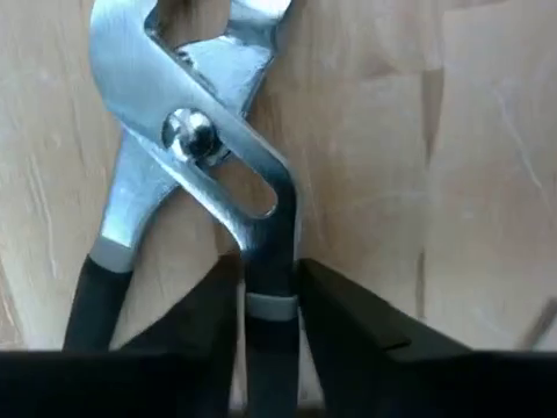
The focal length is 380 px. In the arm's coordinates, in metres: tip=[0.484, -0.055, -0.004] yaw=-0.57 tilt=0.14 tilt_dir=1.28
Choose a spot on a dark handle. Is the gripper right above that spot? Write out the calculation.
Dark handle: pixel (101, 283)
Spot straight below the gripper: (271, 275)
Gap right in the picture ≈ -0.045 m
Gap up in the picture ≈ 0.002 m
Picture right, in the arm's axes = (cos(yaw), sin(yaw)) = (cos(-0.57), sin(-0.57)) = (0.842, -0.540)
Picture up, in the arm's axes = (-sin(yaw), cos(yaw)) = (0.540, 0.842)
Move = gap right * picture right + gap up * picture up = -0.045 * (0.842, -0.540) + 0.002 * (0.540, 0.842) = (-0.037, 0.026) m
Target = tip + move = (0.484, -0.055) + (-0.037, 0.026) = (0.447, -0.029) m
Length of the move = sqrt((-0.037)^2 + 0.026^2) = 0.045 m
Lined up (within 0.02 m)? 0.045 >= 0.02, so no
